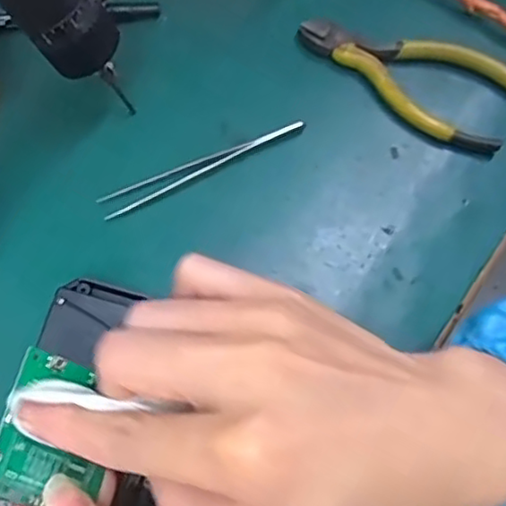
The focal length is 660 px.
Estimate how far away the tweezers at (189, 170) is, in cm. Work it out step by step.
Opposite edges: (101, 203), (297, 121)
Actual span across the view ≈ 10.4 cm
Span in the image = sqrt((297 - 101)^2 + (203 - 121)^2) = 212 px
Distance = focal length * actual span / span in the image = 660 * 10.4 / 212 = 32.4 cm
